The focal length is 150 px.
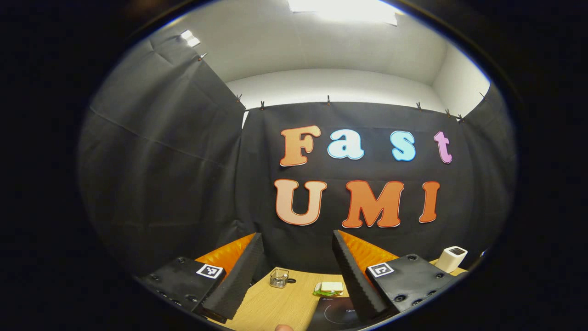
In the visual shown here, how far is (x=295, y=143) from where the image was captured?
1.015 m

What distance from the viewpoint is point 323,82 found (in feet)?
6.182

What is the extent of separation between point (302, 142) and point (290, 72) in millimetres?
1973

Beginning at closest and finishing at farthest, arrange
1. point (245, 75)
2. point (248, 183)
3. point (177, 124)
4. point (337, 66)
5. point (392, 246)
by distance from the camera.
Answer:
1. point (177, 124)
2. point (392, 246)
3. point (248, 183)
4. point (337, 66)
5. point (245, 75)

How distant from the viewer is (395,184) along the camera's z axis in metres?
0.712

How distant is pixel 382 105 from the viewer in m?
0.888

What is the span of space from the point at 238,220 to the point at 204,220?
0.285 metres

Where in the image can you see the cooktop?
(337, 313)

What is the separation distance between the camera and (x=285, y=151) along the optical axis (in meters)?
1.020

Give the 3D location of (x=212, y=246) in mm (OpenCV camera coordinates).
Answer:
(-457, 509, 621)

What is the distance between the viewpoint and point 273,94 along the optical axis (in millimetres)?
2075

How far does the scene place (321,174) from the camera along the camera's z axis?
0.885m

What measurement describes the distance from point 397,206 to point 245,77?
3.166 m

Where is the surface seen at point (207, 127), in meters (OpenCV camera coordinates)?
(-0.506, -0.263, 0.736)

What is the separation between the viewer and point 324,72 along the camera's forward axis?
1.901 m

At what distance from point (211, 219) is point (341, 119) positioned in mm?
1112

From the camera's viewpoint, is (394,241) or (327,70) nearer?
(394,241)

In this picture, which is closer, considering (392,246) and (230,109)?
(392,246)
